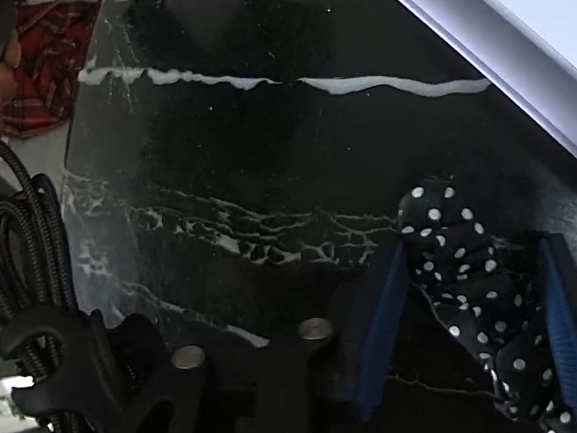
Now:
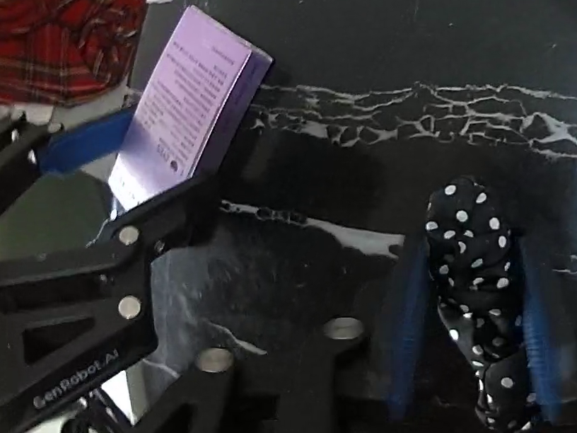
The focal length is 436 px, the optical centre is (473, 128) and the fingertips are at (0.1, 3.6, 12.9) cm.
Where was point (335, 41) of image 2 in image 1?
[242, 155]
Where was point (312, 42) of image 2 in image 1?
[221, 154]
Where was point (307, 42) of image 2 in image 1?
[216, 154]
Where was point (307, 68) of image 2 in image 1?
[216, 181]
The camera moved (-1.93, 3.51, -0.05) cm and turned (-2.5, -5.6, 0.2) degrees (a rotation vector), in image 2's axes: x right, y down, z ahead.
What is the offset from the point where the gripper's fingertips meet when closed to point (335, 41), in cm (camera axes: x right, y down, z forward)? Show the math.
Same point in image 1: (242, 155)
Lens distortion: too large to triangulate
Depth by eye: about 14.9 cm
Right of the camera: about -5.0 cm
Down from the camera: about -3.1 cm
From the fingertips = (right, down, depth) - fingertips = (-5.0, -3.1, 14.9) - (0.1, 3.6, 12.9) = (-5.1, -6.7, 2.0) cm
Between the fingers? no
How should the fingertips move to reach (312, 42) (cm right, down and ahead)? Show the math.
Same point in image 1: (221, 154)
Lens distortion: too large to triangulate
Depth by eye: about 15.0 cm
Right of the camera: about -5.9 cm
Down from the camera: about -3.2 cm
From the fingertips = (right, down, depth) - fingertips = (-5.9, -3.2, 15.0) - (0.1, 3.6, 12.9) = (-6.0, -6.8, 2.1) cm
Between the fingers? no
